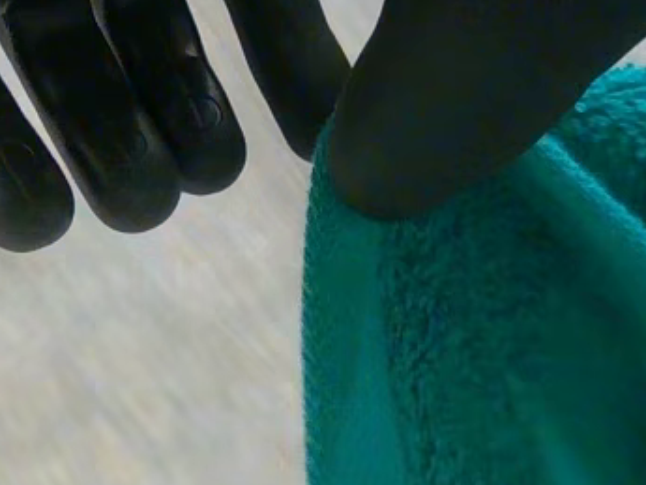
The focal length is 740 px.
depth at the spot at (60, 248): 589mm
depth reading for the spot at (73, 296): 590mm
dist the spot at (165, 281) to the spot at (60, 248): 92mm
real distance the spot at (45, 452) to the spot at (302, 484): 218mm
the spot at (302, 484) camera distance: 633mm
